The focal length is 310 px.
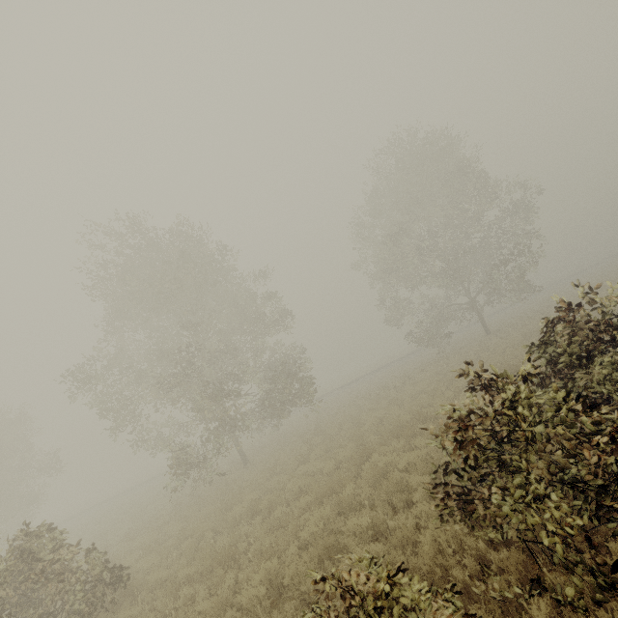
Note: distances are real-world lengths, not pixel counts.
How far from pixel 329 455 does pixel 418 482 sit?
620 cm

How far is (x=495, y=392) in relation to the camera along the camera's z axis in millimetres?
4504

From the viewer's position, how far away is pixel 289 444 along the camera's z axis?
20.2 m

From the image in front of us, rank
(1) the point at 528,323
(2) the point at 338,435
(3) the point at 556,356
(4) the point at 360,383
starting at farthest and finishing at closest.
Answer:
(4) the point at 360,383
(1) the point at 528,323
(2) the point at 338,435
(3) the point at 556,356

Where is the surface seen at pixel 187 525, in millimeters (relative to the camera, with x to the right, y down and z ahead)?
(-4841, 8660, 12344)

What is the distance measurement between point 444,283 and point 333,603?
23.4 meters

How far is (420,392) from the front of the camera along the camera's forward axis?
18.0m

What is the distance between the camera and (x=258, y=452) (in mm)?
22547

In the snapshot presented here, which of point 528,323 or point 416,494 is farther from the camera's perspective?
point 528,323

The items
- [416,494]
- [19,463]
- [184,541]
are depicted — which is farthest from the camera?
[19,463]

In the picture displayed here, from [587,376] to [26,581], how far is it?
12.6 m

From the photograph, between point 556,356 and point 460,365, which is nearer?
point 556,356

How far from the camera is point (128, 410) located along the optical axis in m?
19.5

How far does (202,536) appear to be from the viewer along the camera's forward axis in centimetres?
1110

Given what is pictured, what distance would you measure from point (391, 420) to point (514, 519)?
1179 cm

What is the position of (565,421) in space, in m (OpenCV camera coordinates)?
(2.87, 1.26, 3.46)

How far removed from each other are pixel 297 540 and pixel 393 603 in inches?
249

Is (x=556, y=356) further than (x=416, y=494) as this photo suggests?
No

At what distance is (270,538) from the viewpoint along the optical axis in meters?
8.12

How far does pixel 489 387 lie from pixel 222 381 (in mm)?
16110

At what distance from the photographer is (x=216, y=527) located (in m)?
11.4

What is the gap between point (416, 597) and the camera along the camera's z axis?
291 cm

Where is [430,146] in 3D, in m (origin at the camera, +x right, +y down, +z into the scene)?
(9.54, -12.81, 24.33)
